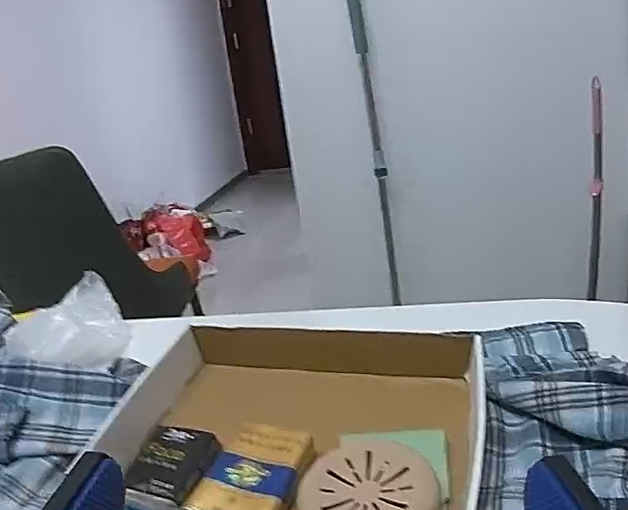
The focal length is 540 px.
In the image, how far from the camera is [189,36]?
355.3 cm

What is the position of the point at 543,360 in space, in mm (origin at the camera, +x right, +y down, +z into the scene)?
(187, 82, 401)

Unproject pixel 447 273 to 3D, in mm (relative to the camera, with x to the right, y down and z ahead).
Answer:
(382, 49, 1502)

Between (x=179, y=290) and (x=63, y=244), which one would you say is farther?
(x=179, y=290)

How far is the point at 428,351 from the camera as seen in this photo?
391 mm

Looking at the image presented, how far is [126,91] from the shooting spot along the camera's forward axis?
9.346 ft

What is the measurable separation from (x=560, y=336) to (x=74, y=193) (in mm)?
915

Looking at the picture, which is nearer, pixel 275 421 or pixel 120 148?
pixel 275 421

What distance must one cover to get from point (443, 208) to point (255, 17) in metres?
3.171

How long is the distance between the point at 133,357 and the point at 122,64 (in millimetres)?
2718

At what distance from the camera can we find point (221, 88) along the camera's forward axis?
4021mm

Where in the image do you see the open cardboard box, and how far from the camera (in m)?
[474,425], 0.306 m

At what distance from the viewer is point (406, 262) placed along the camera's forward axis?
4.998ft

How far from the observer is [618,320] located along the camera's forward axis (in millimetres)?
451

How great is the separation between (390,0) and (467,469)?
1.246m

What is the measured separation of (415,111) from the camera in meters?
1.358

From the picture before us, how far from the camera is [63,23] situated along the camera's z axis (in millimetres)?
2279

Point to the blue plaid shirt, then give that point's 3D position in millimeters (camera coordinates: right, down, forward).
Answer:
[626, 416], at (198, 97, 286)

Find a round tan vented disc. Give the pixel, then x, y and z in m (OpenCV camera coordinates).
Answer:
[371, 493], at (0.032, 0.134, 0.279)

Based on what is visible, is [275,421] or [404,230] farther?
[404,230]
